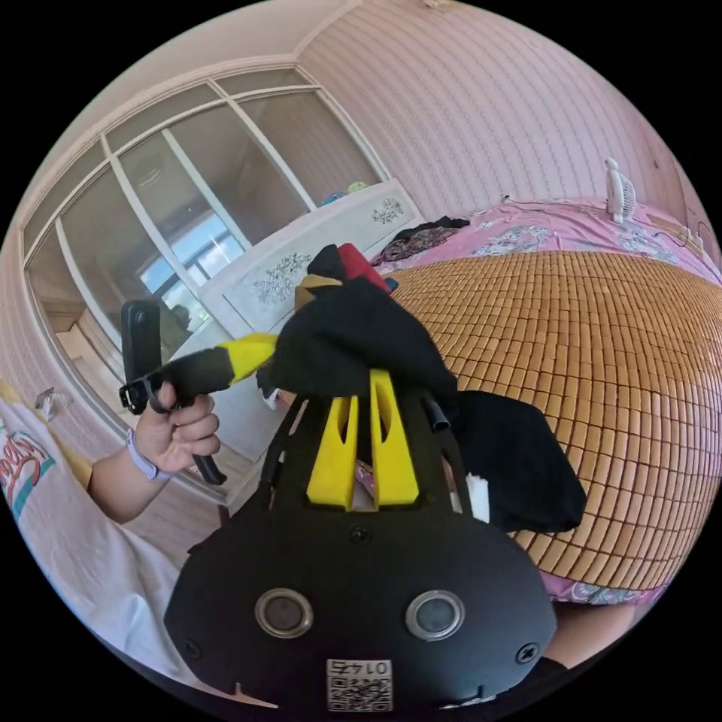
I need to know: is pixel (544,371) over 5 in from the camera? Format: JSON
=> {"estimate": true}
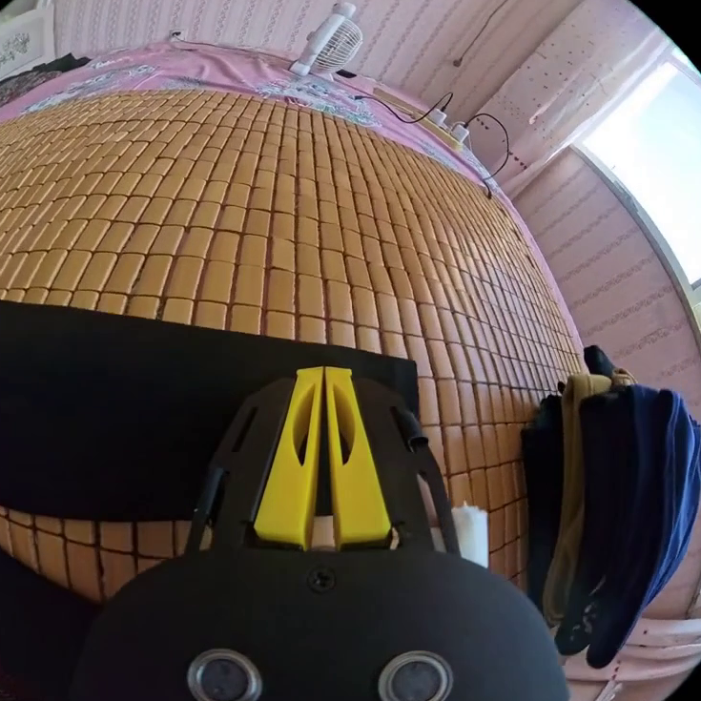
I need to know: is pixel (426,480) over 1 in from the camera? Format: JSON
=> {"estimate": true}
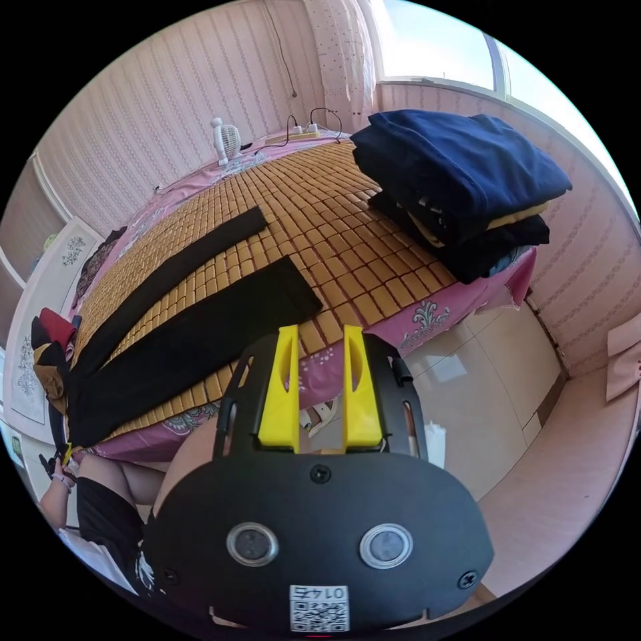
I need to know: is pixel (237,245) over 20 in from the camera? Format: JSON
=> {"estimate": false}
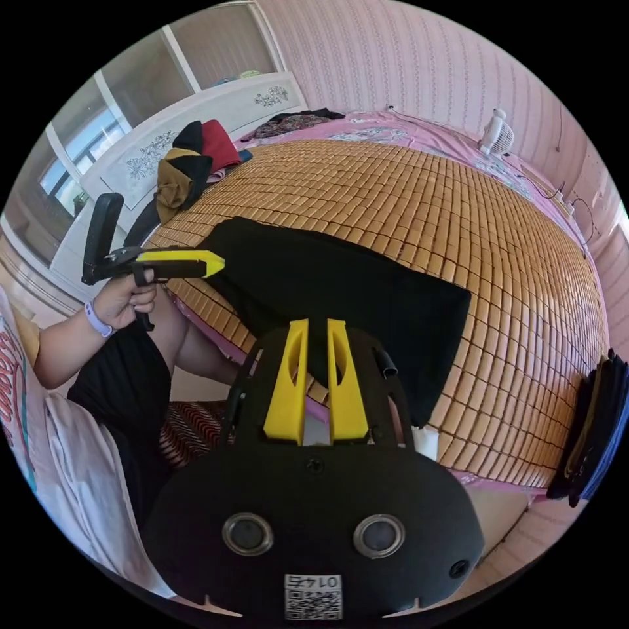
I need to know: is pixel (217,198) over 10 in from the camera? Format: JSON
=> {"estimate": true}
